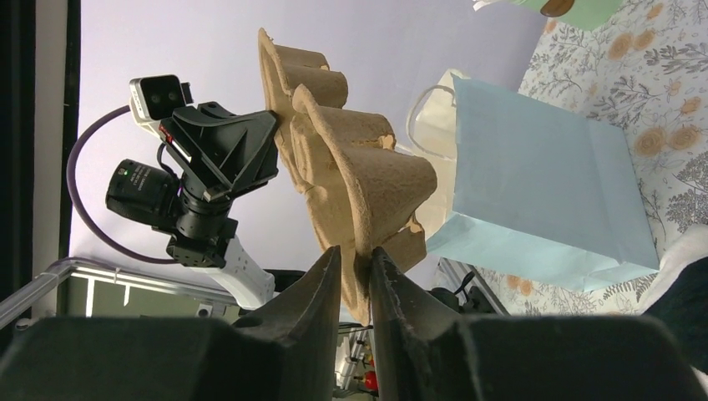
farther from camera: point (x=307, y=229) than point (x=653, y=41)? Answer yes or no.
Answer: Yes
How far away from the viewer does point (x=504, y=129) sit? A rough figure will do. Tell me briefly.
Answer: Point (x=504, y=129) lies at roughly 0.42 meters from the camera.
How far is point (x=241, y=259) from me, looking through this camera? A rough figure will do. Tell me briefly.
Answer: The camera sees point (x=241, y=259) at a depth of 0.53 meters.
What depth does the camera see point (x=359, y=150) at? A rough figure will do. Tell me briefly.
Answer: From the viewpoint of this photo, point (x=359, y=150) is 0.16 meters away.
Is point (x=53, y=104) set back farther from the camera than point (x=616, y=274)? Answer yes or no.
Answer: Yes
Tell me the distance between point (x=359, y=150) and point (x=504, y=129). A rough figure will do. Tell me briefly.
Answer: distance from point (x=359, y=150) to point (x=504, y=129) is roughly 0.31 meters
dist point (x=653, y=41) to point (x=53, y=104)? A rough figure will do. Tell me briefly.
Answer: Point (x=653, y=41) and point (x=53, y=104) are 1.23 meters apart.
